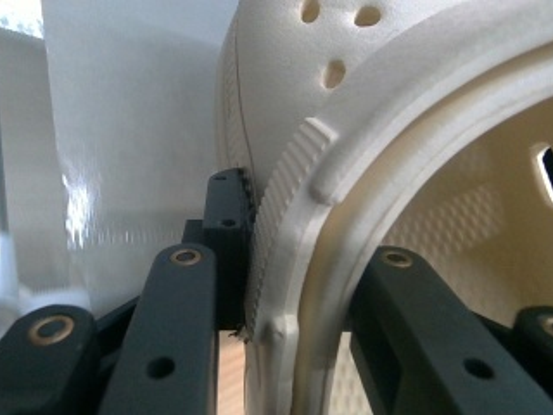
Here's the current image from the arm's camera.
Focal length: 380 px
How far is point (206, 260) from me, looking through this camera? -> about 7.5 centimeters
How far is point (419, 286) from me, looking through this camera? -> about 7.2 centimeters
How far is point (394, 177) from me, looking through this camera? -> about 7.1 centimeters
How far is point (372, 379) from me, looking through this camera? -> about 7.2 centimeters
